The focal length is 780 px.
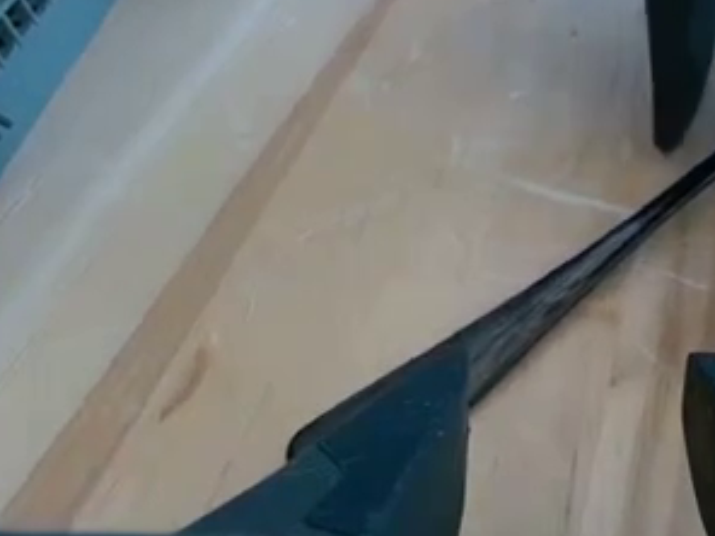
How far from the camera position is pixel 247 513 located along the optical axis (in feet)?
0.215

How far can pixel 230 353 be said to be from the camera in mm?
167

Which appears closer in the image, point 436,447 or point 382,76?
point 436,447

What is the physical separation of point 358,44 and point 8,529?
15.4 centimetres

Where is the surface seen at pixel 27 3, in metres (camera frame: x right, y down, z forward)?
(-0.097, -0.079, 0.253)

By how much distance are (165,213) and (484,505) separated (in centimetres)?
11.4

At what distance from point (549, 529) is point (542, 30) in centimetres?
14.7

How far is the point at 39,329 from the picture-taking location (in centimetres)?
18.7

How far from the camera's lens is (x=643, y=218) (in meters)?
0.158

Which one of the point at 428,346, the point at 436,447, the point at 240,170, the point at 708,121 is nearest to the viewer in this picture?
the point at 436,447

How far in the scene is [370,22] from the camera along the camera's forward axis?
0.243 m

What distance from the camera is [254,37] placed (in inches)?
9.99

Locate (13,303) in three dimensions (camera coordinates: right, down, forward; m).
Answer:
(-0.078, 0.008, 0.196)

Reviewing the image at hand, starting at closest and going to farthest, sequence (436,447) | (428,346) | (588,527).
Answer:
(436,447)
(588,527)
(428,346)

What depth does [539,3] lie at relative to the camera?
0.745ft

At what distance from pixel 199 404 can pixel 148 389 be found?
1.3 cm

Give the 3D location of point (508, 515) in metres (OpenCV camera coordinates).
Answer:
(0.025, 0.040, 0.125)

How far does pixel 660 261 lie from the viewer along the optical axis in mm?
151

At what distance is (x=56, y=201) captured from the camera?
0.718 feet

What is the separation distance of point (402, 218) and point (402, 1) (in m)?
0.099

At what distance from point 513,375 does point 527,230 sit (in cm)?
3.8

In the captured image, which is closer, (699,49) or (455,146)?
(699,49)

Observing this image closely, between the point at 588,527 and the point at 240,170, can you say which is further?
the point at 240,170
